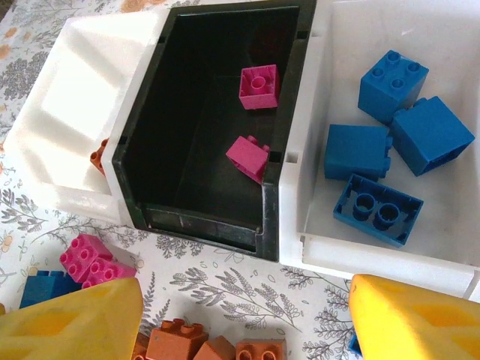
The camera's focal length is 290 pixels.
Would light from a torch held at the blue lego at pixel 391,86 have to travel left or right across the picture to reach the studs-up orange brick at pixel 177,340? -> left
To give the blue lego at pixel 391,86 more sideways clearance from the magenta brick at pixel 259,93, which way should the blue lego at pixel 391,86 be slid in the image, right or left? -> right
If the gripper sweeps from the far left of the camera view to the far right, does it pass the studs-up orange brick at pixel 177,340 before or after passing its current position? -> before
